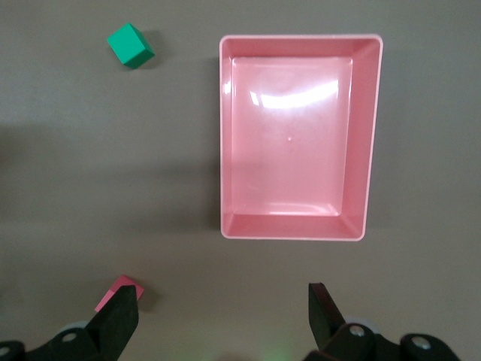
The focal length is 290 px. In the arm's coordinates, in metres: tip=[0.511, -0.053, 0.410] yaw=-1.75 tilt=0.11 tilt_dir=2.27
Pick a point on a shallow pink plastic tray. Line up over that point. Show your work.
Shallow pink plastic tray: at (299, 94)
Where the gripper would land: (248, 170)
Error right in the image ≈ 0.095 m
Error up in the image ≈ 0.142 m
Image right, in the arm's axes = (cos(yaw), sin(yaw)) = (cos(-1.75), sin(-1.75)) = (-0.178, -0.984)
Image up, in the arm's axes = (-sin(yaw), cos(yaw)) = (0.984, -0.178)
Move = error right × image right + error up × image up = 0.095 × (-0.178, -0.984) + 0.142 × (0.984, -0.178) = (0.123, -0.119) m
New position = tip + move = (0.511, -0.053) + (0.123, -0.119) = (0.634, -0.172) m
Length of the move = √(0.123² + (-0.119)²) = 0.171 m
Already lined up (within 0.02 m)? 0.171 ≥ 0.02, so no
